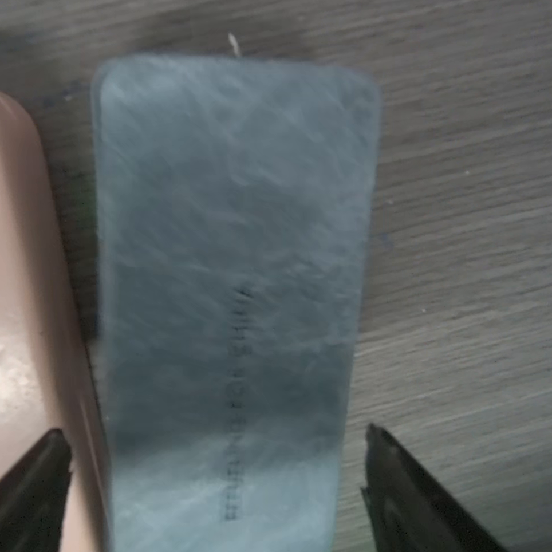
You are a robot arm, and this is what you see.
What horizontal-and-vertical displacement aligns the gripper with the closed blue-grey case at column 231, row 268, in centimetres? A rough figure will do. Reply in plain English. -> Move 0 cm to the left and 4 cm up to align with the closed blue-grey case at column 231, row 268.
how far ahead along the gripper direction is the closed blue-grey case at column 231, row 268
(Unit: centimetres) A rough figure will do. Reply in plain English. -> 1 cm more.
